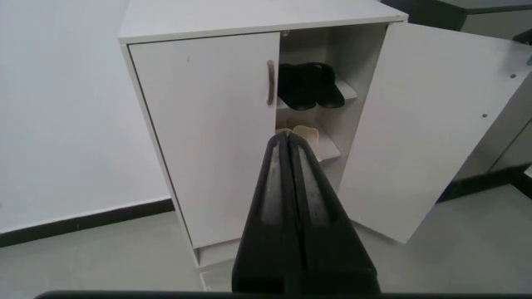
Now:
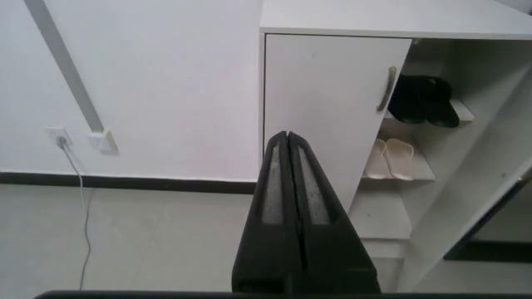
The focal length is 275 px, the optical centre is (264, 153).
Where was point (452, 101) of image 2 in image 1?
[337, 83]
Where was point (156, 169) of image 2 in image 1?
[60, 209]
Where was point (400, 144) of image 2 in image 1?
[306, 130]
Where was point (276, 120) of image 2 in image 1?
[169, 132]
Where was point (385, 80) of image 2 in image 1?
[267, 74]
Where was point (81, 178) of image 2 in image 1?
out of view
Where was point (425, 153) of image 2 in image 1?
[329, 133]
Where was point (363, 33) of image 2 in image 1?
[231, 32]
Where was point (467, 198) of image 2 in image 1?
[368, 167]
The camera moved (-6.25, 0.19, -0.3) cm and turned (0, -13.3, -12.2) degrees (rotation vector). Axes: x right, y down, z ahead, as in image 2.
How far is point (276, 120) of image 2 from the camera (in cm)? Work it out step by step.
In image 1: (169, 132)
Lens distortion: small
Corrected for the turn = (169, 132) rotated by (0, 13.3, 12.2) degrees = (242, 121)
Disparity in x = 242 − 276 = -34 px
Pixels from centre = 242 − 264 = -22 px
Depth = (focal length × move right − pixels from centre × move ahead) ÷ disparity = (275 × (-6.25) − (-22) × (-0.3)) ÷ (-34) = (-1718.75 − 6.6) ÷ (-34) = -1725.35 ÷ (-34) = 50.7 cm
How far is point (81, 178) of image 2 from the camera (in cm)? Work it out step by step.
In image 1: out of view, so can't triangulate
Estimated depth ≈ 99.4 cm
